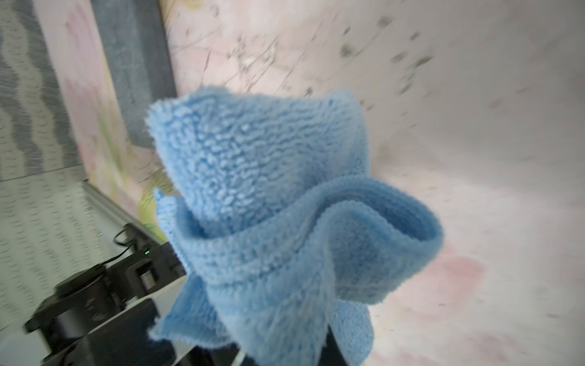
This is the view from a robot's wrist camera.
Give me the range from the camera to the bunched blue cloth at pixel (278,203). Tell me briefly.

The bunched blue cloth at pixel (278,203) is at a depth of 2.3 in.

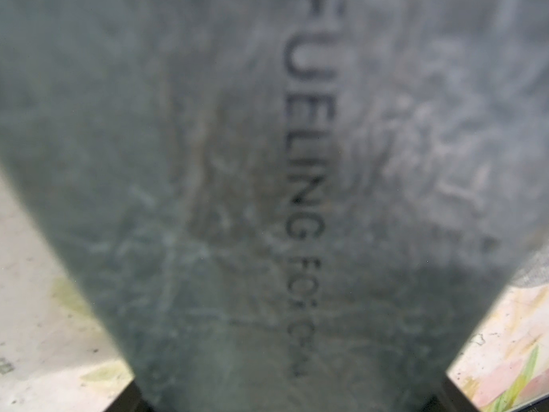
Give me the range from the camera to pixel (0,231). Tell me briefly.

Pixel (0,231) is at a depth of 2.6 in.

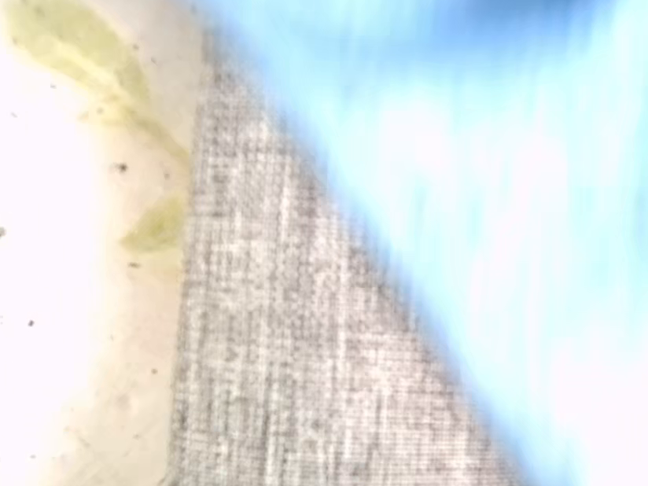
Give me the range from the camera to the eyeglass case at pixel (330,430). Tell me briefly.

The eyeglass case at pixel (330,430) is at a depth of 2.5 in.

